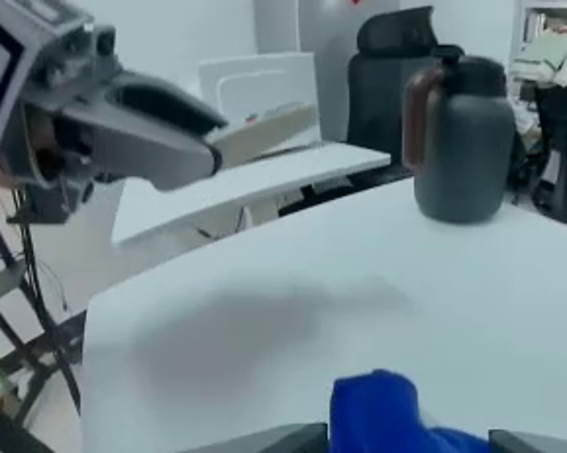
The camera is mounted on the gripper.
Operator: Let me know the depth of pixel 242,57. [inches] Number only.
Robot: 28.1
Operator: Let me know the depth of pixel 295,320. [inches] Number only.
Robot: 10.2
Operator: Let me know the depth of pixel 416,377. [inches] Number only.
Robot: 6.7
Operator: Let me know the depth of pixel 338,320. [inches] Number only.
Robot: 9.6
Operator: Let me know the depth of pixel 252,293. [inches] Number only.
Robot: 12.3
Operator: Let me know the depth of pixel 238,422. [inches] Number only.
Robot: 7.1
